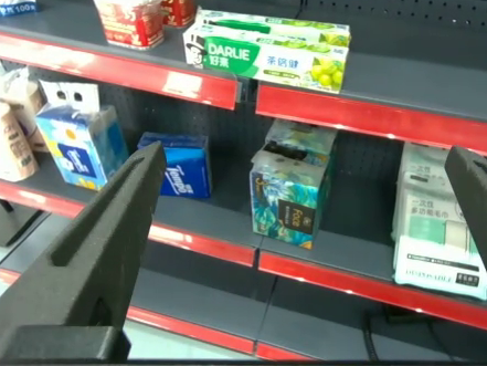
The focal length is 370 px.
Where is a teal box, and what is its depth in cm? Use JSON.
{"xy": [84, 138], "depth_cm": 76.3}
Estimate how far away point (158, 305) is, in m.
1.060
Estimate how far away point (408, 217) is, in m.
0.744
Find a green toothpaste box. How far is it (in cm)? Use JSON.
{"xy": [315, 32], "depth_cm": 51.1}
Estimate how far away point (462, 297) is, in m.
0.699
